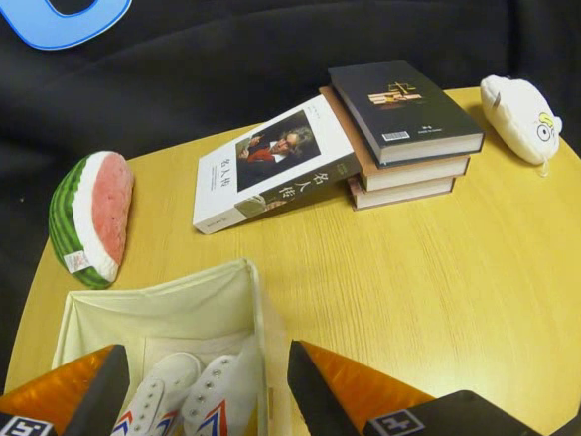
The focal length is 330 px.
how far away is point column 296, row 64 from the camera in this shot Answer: ~67.2 cm
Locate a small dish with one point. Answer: not in this picture
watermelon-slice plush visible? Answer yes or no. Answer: yes
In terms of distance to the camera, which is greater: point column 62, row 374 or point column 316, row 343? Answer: point column 316, row 343
